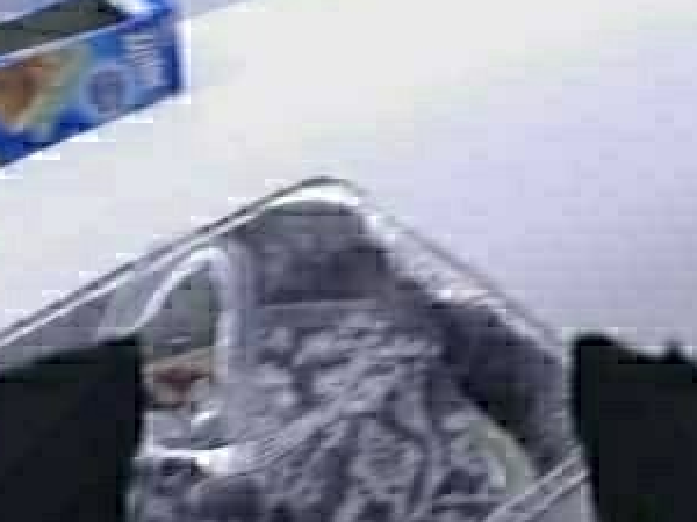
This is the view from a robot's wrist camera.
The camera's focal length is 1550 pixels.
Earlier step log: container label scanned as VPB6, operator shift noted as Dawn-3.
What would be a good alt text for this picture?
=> A blurry close-up of a greyish container with a mottled interior on a pale surface, with part of a blue box in the corner.
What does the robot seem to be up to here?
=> It seems to be reaching over a container, perhaps to pick something up or put something in.
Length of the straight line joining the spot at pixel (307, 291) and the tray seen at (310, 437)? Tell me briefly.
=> That's roughly 10.5 cm.
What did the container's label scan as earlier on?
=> It scanned as VPB6
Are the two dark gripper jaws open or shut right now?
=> Open
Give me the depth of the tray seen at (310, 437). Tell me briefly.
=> It's roughly 65.9 cm from the lens.
